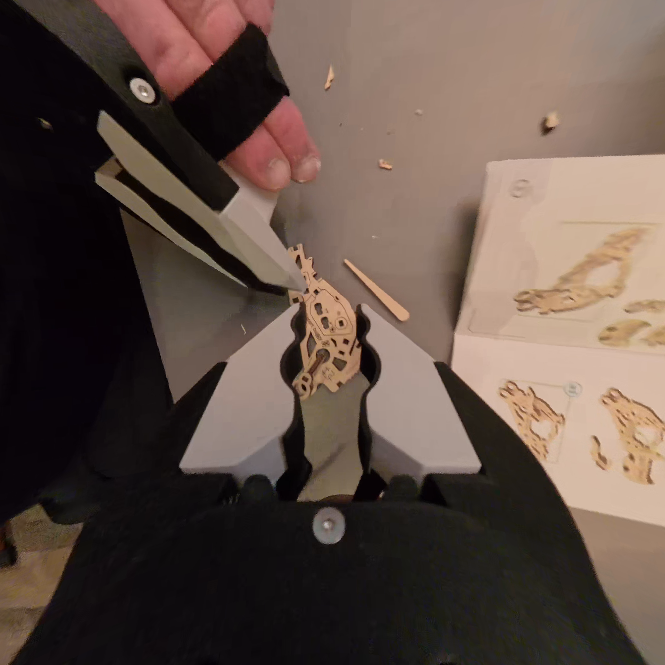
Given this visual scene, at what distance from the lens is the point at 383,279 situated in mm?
172

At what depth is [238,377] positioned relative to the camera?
8.7 centimetres

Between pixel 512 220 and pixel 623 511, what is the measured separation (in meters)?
0.17

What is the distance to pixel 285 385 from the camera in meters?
0.08

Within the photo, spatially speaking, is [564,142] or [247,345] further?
[564,142]

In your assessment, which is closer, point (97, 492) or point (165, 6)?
point (165, 6)

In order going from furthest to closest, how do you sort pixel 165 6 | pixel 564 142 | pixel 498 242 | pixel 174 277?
1. pixel 174 277
2. pixel 564 142
3. pixel 498 242
4. pixel 165 6

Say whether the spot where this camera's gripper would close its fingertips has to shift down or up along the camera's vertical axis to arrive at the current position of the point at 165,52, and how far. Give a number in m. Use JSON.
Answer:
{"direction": "up", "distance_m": 0.076}

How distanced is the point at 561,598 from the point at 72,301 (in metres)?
0.29

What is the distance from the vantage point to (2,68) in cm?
8.3

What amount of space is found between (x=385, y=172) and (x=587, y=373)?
0.517ft

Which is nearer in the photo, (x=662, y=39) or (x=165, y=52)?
(x=165, y=52)

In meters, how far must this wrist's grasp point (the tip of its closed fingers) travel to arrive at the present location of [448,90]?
0.14

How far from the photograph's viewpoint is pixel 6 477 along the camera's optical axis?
187 millimetres

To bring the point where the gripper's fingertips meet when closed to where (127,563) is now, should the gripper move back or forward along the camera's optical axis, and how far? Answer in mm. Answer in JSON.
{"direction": "back", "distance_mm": 105}

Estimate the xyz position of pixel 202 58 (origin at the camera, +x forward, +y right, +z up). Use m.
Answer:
(0.094, -0.044, 0.093)

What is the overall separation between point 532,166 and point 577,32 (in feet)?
0.34

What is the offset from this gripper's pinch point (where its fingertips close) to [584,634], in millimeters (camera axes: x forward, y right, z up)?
(-113, 35, -57)

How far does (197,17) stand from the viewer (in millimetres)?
90

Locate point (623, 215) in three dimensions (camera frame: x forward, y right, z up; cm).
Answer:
(11.0, 11.5, 4.6)

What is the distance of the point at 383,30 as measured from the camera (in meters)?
0.16

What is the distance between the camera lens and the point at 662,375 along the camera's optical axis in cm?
14.0

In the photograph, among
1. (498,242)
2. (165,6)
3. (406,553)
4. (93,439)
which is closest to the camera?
(406,553)

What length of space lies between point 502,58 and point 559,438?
0.682 ft

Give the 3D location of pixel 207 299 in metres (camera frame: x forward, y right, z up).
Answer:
(0.200, -0.089, 0.024)

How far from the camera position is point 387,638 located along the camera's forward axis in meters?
0.04

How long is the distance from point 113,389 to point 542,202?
1.022 feet
